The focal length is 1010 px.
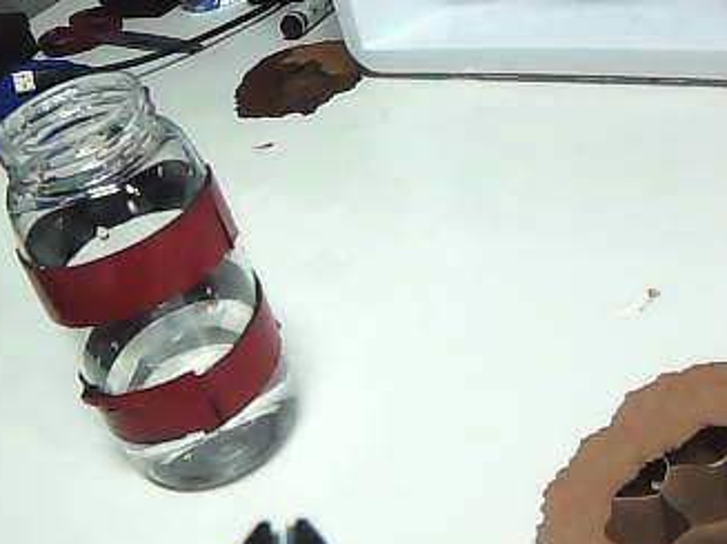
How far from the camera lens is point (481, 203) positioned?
0.422 m

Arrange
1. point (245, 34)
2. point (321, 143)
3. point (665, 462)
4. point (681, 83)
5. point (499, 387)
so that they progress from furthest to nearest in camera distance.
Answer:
point (245, 34), point (321, 143), point (681, 83), point (499, 387), point (665, 462)

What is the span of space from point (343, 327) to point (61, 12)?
614 millimetres

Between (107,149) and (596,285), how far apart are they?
175 mm

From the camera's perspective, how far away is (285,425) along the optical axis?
336 mm

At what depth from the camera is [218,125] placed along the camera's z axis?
0.572 m

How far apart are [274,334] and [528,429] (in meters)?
0.083

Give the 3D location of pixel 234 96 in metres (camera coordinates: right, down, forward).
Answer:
(-0.077, -0.105, 0.601)

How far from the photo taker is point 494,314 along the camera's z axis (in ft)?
1.177

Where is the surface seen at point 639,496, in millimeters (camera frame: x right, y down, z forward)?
(73, 60, 278)

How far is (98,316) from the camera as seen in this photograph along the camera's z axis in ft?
0.937

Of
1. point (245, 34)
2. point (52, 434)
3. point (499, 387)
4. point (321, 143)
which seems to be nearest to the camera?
point (499, 387)

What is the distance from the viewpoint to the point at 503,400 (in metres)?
0.322

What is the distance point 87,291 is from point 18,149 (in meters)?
0.045

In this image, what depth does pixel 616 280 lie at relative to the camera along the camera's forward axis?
356 millimetres

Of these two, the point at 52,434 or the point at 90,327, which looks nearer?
the point at 90,327

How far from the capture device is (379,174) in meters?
0.470

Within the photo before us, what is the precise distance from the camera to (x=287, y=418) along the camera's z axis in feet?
1.110

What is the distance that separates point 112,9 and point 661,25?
1.582 ft

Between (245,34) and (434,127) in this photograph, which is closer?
(434,127)

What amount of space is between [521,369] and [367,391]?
5.1 cm

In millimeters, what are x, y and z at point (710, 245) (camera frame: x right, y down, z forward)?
(117, -9, 358)

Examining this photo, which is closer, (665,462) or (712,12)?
(665,462)
